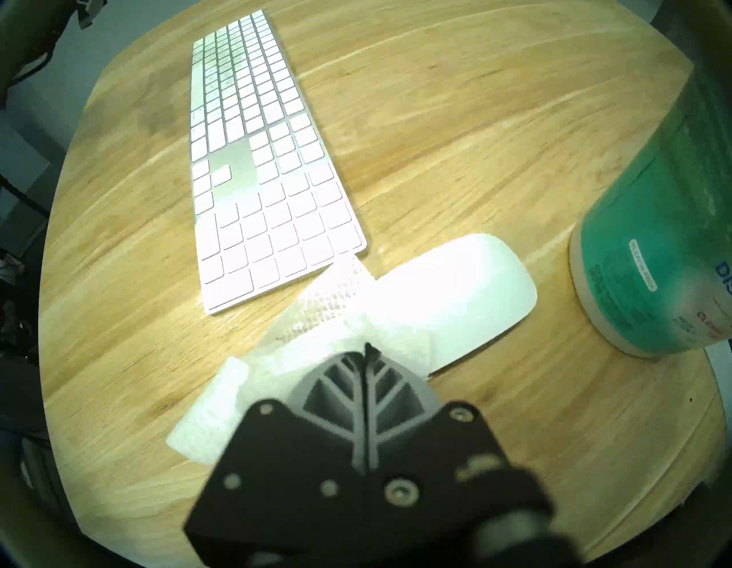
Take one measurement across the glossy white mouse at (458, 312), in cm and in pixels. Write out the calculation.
True size: about 5.8 cm
Edges: (425, 253), (478, 346)
Size in the image = sqrt((478 - 425)^2 + (346 - 253)^2) = 107 px
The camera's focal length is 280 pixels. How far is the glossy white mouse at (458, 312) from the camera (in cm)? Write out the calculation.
Distance from the camera = focal length * true size / size in the image = 280 * 5.8 / 107 = 15.2 cm
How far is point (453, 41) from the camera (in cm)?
25.4
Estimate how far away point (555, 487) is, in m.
0.120
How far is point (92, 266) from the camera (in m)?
0.208
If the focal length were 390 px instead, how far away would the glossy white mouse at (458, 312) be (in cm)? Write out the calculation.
Distance from the camera = focal length * true size / size in the image = 390 * 5.8 / 107 = 21.1 cm
